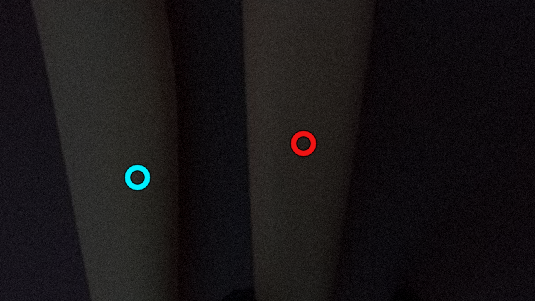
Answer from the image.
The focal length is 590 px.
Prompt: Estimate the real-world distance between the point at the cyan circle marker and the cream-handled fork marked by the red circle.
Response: Estimated: 2.9 cm.

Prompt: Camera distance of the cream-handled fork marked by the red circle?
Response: Close to 9.5 cm.

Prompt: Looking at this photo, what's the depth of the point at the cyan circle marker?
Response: The camera is 10.0 cm from the point at the cyan circle marker.

